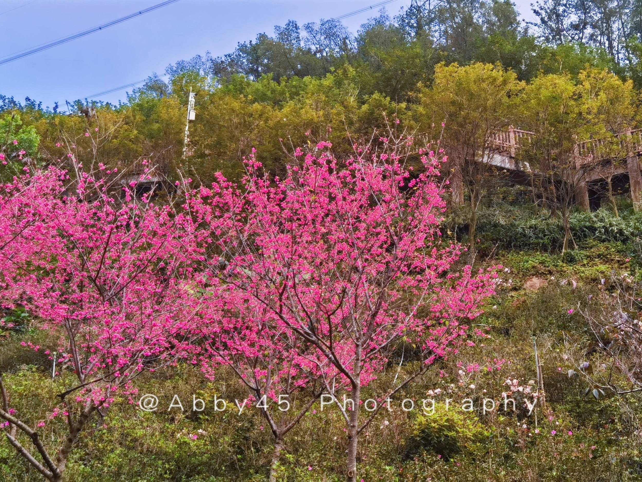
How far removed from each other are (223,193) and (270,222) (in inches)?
47.3

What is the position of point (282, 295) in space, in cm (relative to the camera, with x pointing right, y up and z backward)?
(-29, -40, -428)

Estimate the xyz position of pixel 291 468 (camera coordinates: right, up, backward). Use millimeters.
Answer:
(-306, -2374, -6081)

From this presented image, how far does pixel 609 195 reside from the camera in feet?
47.7

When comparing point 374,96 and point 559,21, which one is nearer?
point 374,96

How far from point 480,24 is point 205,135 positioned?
15.7 meters

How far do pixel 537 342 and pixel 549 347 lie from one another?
18.5 inches

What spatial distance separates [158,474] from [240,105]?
10.7 metres

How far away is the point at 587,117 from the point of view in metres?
13.3

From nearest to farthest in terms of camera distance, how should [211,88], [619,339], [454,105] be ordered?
[619,339]
[454,105]
[211,88]

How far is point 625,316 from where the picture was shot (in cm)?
445

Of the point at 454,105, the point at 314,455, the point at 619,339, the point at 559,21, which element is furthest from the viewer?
the point at 559,21

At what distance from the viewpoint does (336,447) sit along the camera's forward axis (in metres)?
6.61

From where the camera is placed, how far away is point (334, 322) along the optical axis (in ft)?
21.6

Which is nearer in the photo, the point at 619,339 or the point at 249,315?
the point at 619,339

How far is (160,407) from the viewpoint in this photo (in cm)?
778

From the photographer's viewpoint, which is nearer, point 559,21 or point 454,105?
point 454,105

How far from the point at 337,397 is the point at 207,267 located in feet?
8.62

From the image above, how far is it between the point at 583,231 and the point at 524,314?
4.26 meters

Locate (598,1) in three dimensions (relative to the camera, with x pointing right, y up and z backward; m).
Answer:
(12.95, 11.15, -27.13)

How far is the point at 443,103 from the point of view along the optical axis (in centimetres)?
1304

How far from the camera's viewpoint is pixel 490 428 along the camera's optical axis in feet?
22.2

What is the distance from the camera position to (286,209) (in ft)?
22.4
